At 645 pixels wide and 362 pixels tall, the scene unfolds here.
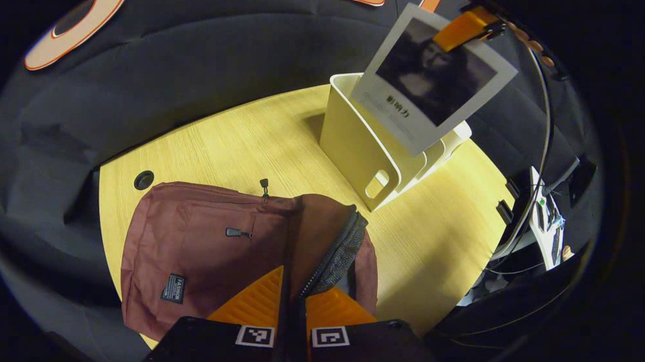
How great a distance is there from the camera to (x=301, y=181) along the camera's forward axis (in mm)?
431

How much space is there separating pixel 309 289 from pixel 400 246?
349 millimetres

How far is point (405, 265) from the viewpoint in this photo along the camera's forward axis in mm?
380

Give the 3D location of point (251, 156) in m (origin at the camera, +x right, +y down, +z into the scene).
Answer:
(-0.157, -0.065, 0.442)

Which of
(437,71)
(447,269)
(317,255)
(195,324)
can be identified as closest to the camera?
(195,324)

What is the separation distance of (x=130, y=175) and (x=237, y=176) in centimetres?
28.9

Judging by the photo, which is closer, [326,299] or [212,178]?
[326,299]

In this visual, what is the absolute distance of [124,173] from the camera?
13.44 inches

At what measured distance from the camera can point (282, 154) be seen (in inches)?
18.16

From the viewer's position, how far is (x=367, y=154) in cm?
36.1

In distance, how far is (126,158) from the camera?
36.2cm

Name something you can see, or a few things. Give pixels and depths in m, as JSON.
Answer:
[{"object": "book", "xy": [431, 82], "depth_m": 0.228}, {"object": "maroon schoolbag", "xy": [199, 243], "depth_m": 0.237}, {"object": "yellow wooden table", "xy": [238, 140], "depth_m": 0.458}, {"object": "white bookshelf", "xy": [354, 140], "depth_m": 0.376}]

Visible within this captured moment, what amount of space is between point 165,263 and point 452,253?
59.0cm

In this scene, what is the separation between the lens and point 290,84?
1.750ft

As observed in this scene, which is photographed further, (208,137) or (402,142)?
(208,137)

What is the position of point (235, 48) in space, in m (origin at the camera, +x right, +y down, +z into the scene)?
(-0.159, -0.313, 0.314)

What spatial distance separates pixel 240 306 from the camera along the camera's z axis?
82 mm

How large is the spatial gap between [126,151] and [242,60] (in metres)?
0.413
